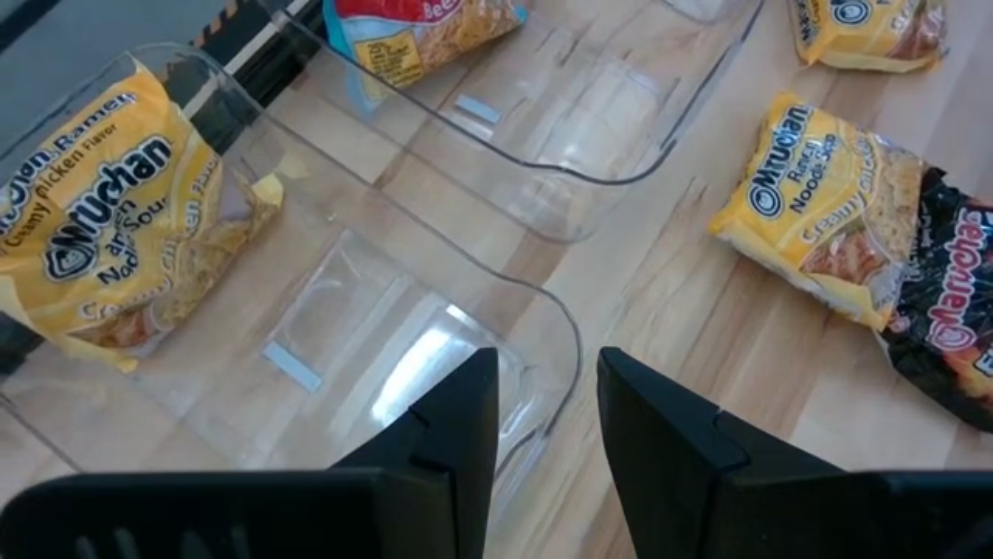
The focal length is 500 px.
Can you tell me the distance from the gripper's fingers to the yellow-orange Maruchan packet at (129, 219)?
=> From the end effector fingertips to the yellow-orange Maruchan packet at (129, 219) it is 22.4 centimetres.
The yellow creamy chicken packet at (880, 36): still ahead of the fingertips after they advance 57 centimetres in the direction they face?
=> no
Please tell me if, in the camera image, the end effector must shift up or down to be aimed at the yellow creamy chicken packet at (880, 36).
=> For pointing at the yellow creamy chicken packet at (880, 36), the required shift in the wrist image is up.
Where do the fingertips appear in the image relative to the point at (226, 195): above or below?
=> The fingertips appear below the point at (226, 195) in the image.
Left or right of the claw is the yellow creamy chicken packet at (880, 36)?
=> From the hand's current position, the yellow creamy chicken packet at (880, 36) is to the right.
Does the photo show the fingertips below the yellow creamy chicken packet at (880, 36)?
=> Yes.
